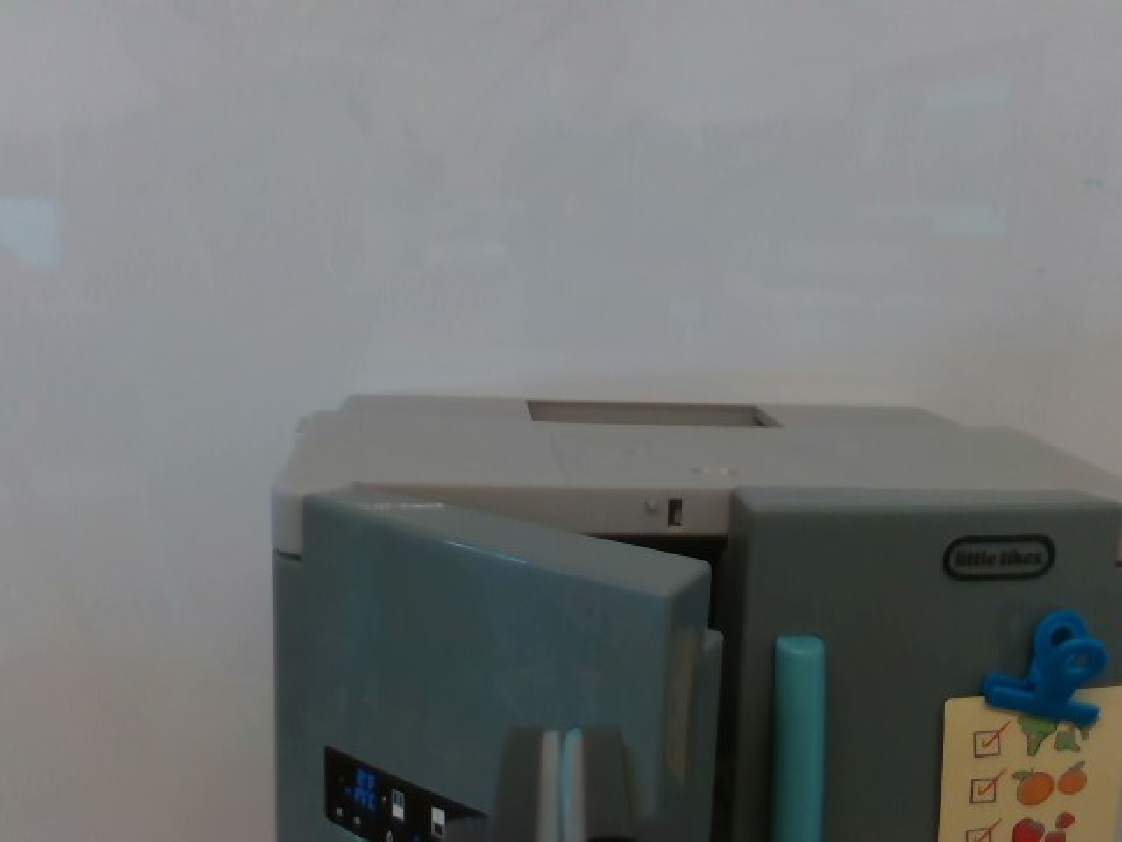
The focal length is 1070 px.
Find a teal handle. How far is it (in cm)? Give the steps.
Position in the image: (800, 737)
Edge pixels: (774, 738), (825, 740)
Size in pixels = √((825 − 774)² + (740 − 738)²) = 51 px
Real size ≈ 2.0 cm
Depth = focal length × real size / size in pixels = 1070 × 2.0 / 51 = 42.0 cm
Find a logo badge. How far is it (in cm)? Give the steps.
Position in the image: (1000, 558)
Edge pixels: (944, 557), (1054, 557)
Size in pixels = 1054 − 944 = 110 px
Real size ≈ 4.5 cm
Depth = focal length × real size / size in pixels = 1070 × 4.5 / 110 = 43.8 cm
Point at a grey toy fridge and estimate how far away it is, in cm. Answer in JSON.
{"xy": [632, 460], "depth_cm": 47.8}
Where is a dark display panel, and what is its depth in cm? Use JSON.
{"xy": [376, 795], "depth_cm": 38.5}
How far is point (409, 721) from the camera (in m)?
0.374
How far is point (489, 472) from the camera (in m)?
0.439
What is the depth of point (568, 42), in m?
0.559
